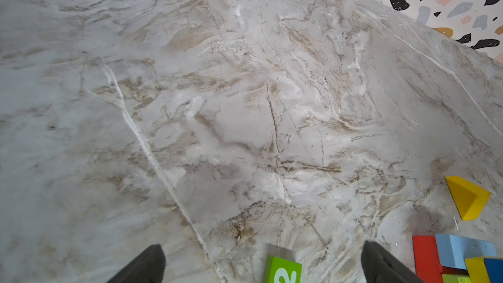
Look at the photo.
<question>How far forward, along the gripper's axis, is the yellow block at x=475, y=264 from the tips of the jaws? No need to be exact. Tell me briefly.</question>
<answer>6 centimeters or so.</answer>
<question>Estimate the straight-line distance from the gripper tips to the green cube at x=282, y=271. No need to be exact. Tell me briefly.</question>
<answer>The gap is 10 centimeters.</answer>
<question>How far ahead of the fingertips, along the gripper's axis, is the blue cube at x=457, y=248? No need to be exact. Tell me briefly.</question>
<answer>About 7 centimeters, forward only.</answer>
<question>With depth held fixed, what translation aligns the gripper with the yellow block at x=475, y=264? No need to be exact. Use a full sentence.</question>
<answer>Move 20 centimeters to the right and 9 centimeters down to align with the yellow block at x=475, y=264.</answer>
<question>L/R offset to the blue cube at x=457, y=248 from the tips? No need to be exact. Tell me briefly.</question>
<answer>Close to 20 centimeters to the right.</answer>
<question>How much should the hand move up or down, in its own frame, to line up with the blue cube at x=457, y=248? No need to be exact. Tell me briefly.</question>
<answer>Move 9 centimeters down.</answer>
